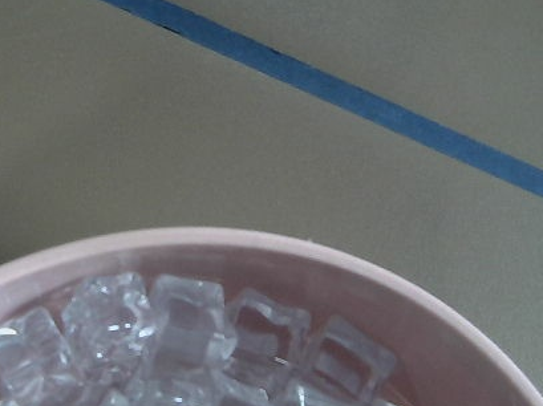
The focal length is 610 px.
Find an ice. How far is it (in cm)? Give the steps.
Location: (270, 328)
Endpoints: (244, 381), (276, 302)
Size in pixels = √((276 − 244)² + (381 − 302)²) = 85 px
True size ≈ 2.5 cm
Distance = focal length × true size / size in pixels = 610 × 2.5 / 85 = 17.9 cm
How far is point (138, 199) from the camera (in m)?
0.226
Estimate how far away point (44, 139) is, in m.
0.222
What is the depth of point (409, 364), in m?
0.174
